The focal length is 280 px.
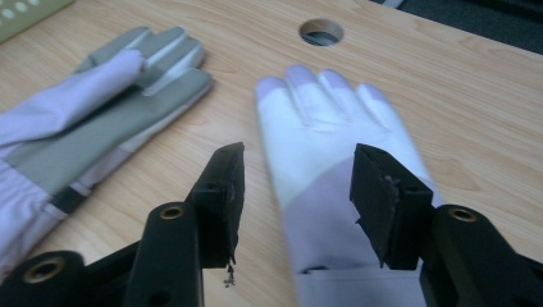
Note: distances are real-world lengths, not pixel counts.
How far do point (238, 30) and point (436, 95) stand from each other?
21.6 cm

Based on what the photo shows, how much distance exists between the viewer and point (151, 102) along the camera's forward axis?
23.0 centimetres

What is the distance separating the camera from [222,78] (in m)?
0.274

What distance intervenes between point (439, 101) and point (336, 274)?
198mm

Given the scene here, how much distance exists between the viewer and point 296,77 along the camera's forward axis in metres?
0.229

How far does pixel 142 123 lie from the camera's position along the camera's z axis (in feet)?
0.725

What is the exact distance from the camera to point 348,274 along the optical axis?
0.143 m

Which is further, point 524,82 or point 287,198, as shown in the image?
point 524,82

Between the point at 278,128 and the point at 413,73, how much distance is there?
0.166m

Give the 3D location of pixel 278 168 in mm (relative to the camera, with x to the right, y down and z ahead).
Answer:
(5, 10, 187)

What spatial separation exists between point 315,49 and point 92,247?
26.6 cm

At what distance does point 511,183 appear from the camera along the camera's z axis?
0.211 m

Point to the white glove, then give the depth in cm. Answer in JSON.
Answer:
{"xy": [320, 120], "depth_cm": 19.4}

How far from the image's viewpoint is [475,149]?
22.7cm

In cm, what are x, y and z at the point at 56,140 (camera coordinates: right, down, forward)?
(-15.8, -1.0, 20.4)

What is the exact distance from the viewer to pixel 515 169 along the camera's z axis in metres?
0.217

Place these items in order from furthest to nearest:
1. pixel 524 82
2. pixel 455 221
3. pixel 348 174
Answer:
pixel 524 82
pixel 348 174
pixel 455 221

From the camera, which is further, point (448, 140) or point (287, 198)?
point (448, 140)
